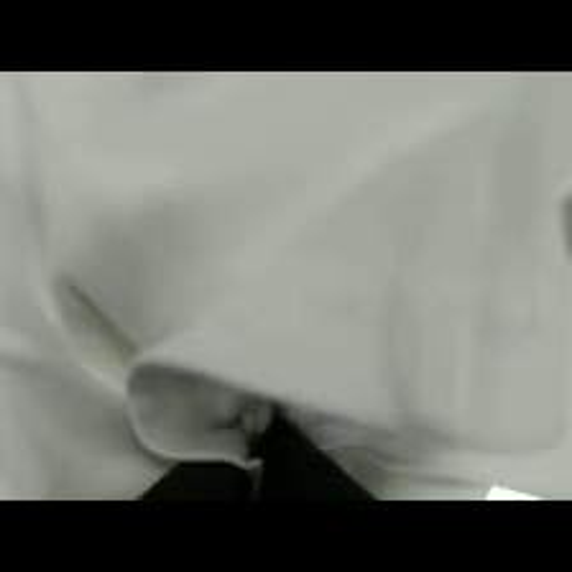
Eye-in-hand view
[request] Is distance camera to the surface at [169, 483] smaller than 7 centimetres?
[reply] no
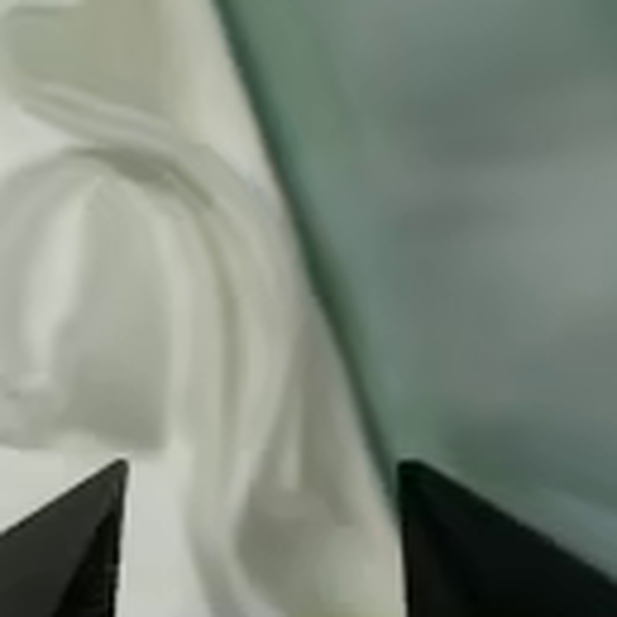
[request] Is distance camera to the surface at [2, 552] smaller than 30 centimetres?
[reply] yes
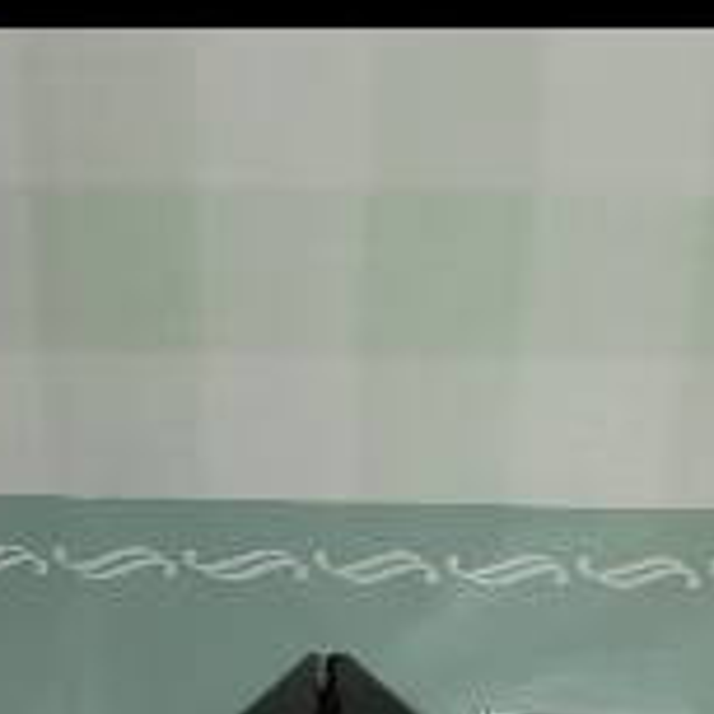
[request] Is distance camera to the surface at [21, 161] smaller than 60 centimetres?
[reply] yes
